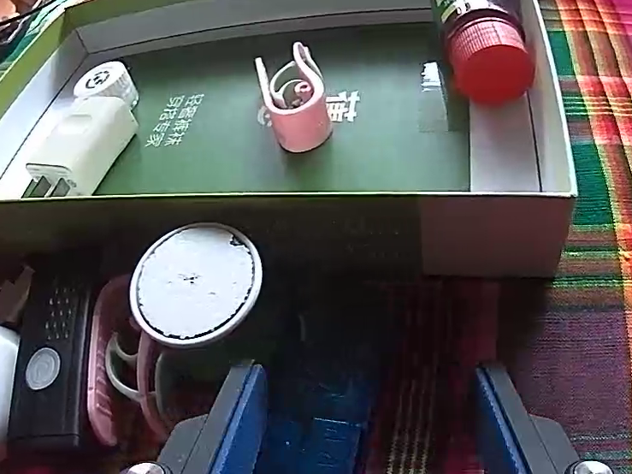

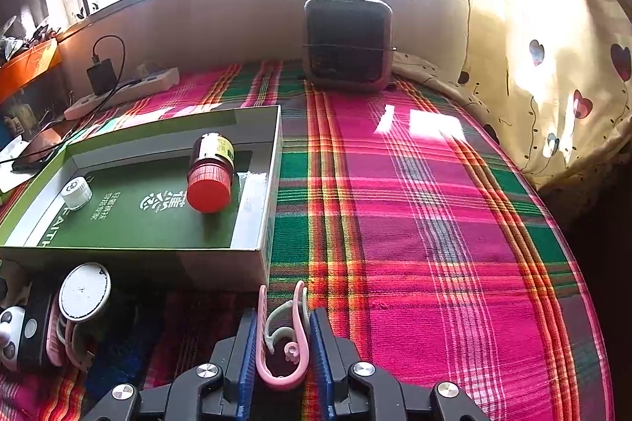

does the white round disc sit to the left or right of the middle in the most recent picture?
left
